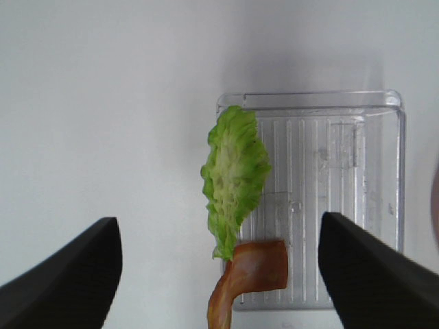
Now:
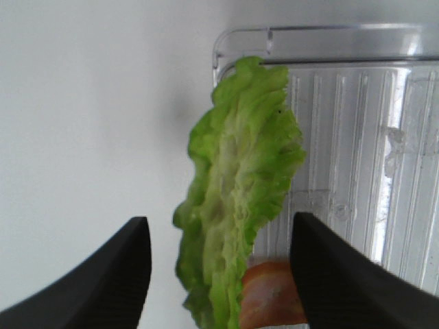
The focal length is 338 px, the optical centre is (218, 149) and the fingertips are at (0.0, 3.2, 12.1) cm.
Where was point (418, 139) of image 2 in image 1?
[337, 159]
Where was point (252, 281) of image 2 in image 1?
[241, 255]
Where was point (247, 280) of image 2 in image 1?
[237, 253]
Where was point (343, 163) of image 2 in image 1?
[295, 175]
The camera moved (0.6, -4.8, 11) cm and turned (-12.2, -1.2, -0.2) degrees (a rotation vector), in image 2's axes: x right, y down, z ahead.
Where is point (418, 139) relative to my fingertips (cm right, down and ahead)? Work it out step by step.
In image 1: (337, 159)
Lens distortion: small
Without the rotation = (337, 159) rotated by (12.2, 1.2, 0.2) degrees = (347, 87)
Disparity in x = 347 - 418 = -71 px
Pixels from centre = 347 - 218 = 129 px
Depth = (focal length * move right - pixels from centre * move ahead) / disparity = (338 * 0.6 - 129 * 11) / (-71) = (202.8 - 1419) / (-71) = -1216.2 / (-71) = 17.1 cm
Right of the camera = (x - centre x) * depth / focal length = (418 - 218) * 17.1 / 338 = 10.1 cm
Down from the camera = (y - centre y) * depth / focal length = (139 - 149) * 17.1 / 338 = -0.5 cm
Offset = (right, down, depth) - fingertips = (10.1, -0.5, 17.1) - (0.0, 3.2, 12.1) = (10.1, -3.7, 5.0) cm
Between the fingers? no
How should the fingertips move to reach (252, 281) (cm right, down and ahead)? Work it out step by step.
In image 1: (241, 255)
Lens distortion: small
Without the rotation = (241, 255) rotated by (12.2, 1.2, 0.2) degrees = (247, 180)
Disparity in y = 180 - 281 = -101 px
Pixels from centre = 180 - 149 = 31 px
Depth = (focal length * move down - pixels from centre * move ahead) / disparity = (338 * (-4.8) - 31 * 11) / (-101) = (-1622.4 - 341) / (-101) = -1963.4 / (-101) = 19.4 cm
Right of the camera = (x - centre x) * depth / focal length = (252 - 218) * 19.4 / 338 = 2.0 cm
Down from the camera = (y - centre y) * depth / focal length = (281 - 149) * 19.4 / 338 = 7.6 cm
Offset = (right, down, depth) - fingertips = (2.0, 7.6, 19.4) - (0.0, 3.2, 12.1) = (2.0, 4.4, 7.3) cm
Between the fingers? no
